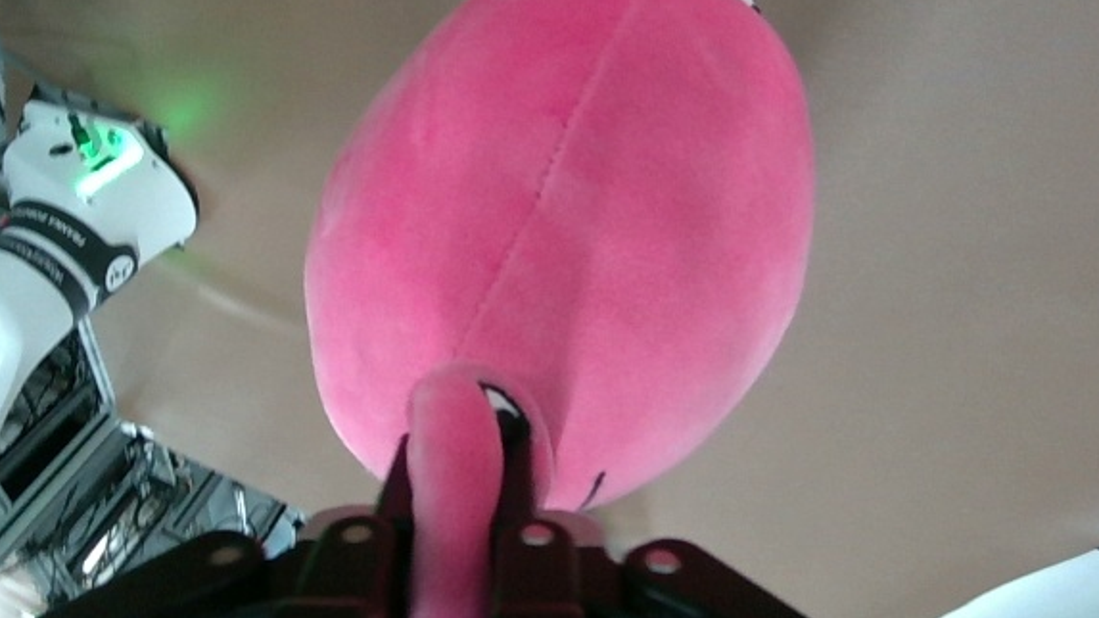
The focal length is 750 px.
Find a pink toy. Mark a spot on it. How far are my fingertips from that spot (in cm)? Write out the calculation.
Where the fingertips would meet: at (464, 512), depth ≈ 16.4 cm
Pink toy: at (564, 223), depth ≈ 16.7 cm
Forward = object depth − fingertip depth = 16.7 − 16.4 = 0.3 cm
Right of the fingertips ≈ 2.2 cm
Down from the fingertips ≈ -6.4 cm
Distance = √(forward² + right² + down²) = √(0.3² + 2.2² + (-6.4)²) = 6.8 cm
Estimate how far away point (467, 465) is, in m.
0.128
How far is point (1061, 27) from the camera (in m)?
0.432
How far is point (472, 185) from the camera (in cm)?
16.9
